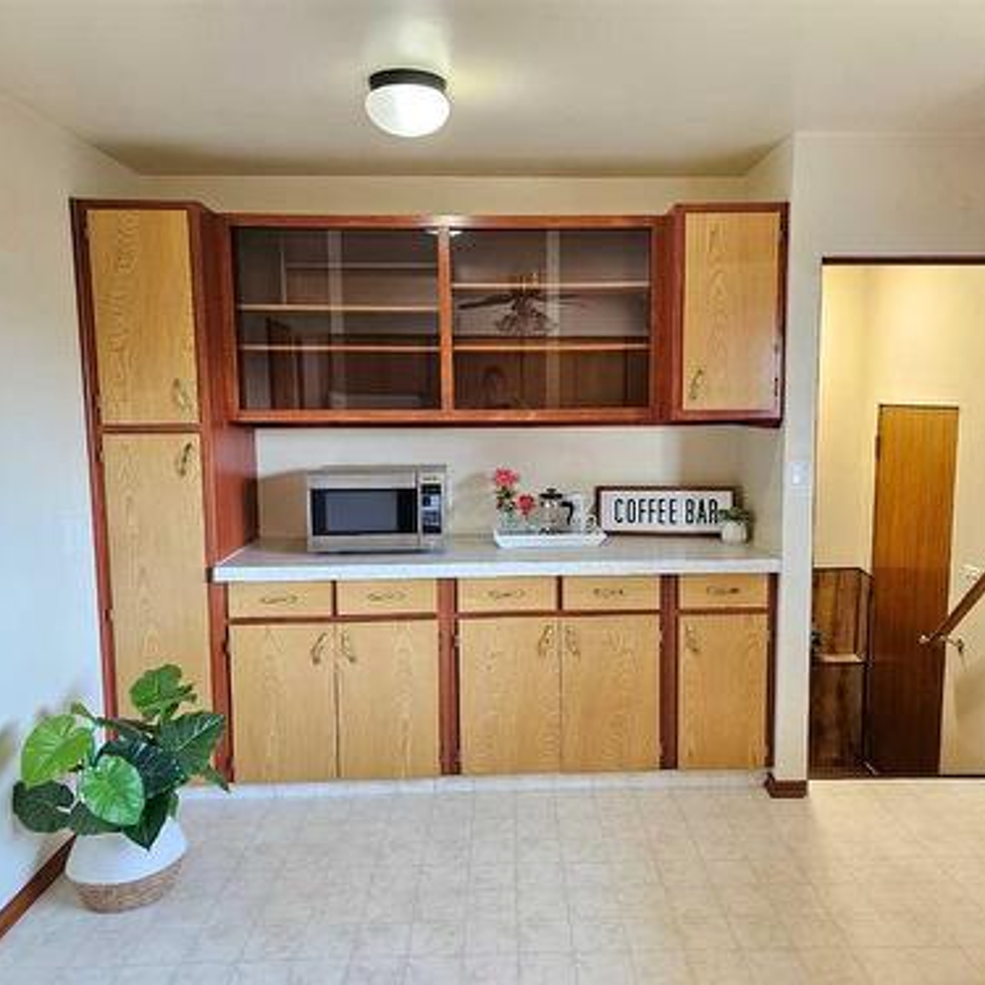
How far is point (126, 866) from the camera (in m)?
2.40
